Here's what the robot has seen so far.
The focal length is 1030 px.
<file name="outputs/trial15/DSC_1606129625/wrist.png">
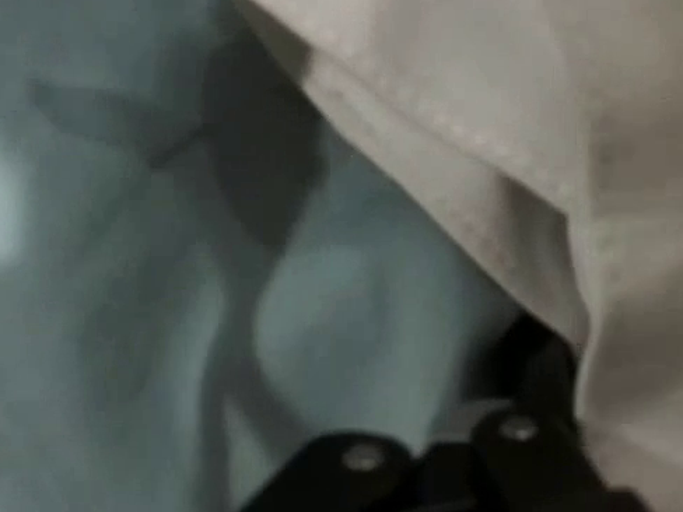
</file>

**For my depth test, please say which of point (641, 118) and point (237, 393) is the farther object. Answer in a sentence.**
It's point (237, 393).

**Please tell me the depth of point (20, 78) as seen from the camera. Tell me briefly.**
Looks like 211 mm.

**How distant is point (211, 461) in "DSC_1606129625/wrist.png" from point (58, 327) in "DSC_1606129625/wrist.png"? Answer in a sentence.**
That's roughly 39 mm.

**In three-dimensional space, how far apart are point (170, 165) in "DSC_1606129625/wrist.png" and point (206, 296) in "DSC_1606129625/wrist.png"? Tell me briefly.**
roughly 26 mm

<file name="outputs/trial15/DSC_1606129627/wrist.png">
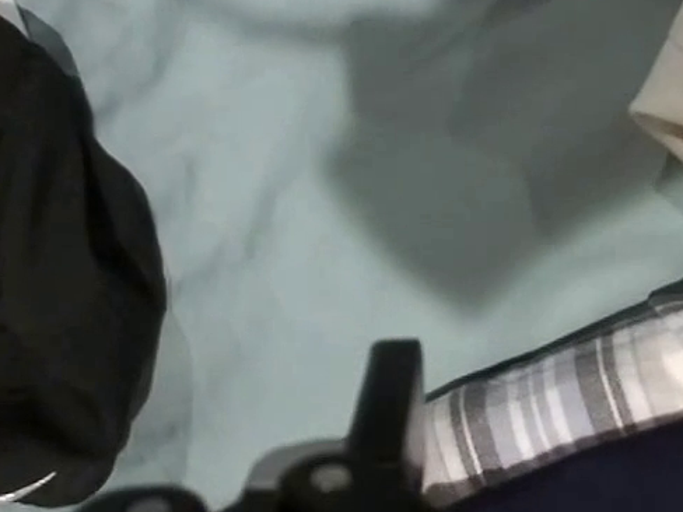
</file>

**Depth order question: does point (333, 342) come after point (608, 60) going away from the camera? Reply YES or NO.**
YES

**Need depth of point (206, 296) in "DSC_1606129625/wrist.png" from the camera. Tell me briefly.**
Looks like 199 mm.

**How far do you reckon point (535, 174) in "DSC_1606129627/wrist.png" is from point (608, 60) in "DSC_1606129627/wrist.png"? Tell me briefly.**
Close to 44 mm.

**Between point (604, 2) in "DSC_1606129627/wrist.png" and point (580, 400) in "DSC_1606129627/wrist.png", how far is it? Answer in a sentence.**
They're about 129 mm apart.

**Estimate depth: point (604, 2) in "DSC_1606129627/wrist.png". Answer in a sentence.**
I'd estimate 316 mm.

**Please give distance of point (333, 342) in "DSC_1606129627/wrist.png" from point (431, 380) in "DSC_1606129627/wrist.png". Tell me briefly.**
Approximately 38 mm.

